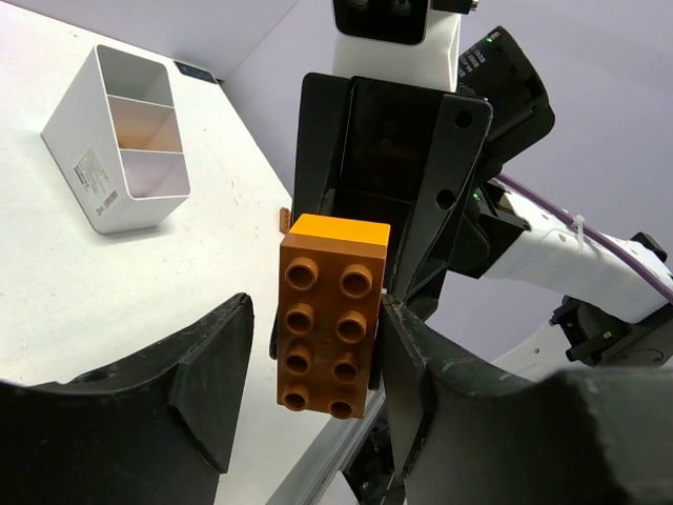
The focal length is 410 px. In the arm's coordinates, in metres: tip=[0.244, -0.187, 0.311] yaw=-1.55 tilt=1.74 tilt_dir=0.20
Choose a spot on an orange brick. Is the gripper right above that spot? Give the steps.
Orange brick: pixel (328, 317)
Spot straight below the gripper: below the picture
Error right in the picture ≈ -0.004 m
Error up in the picture ≈ -0.017 m, ignoring height (the point only appears above the landing spot because of the viewpoint)
Picture right, in the arm's axes = (cos(yaw), sin(yaw)) = (cos(-1.55), sin(-1.55)) = (0.021, -1.000)
Picture up, in the arm's axes = (-sin(yaw), cos(yaw)) = (1.000, 0.021)
Move = error right × picture right + error up × picture up = -0.004 × (0.021, -1.000) + (-0.017) × (1.000, 0.021) = (-0.017, 0.004) m
Goal = tip + move = (0.244, -0.187) + (-0.017, 0.004) = (0.227, -0.183) m
Length of the move = √((-0.017)² + 0.004²) = 0.017 m
Lined up (within 0.02 m)? 0.017 < 0.02, so yes
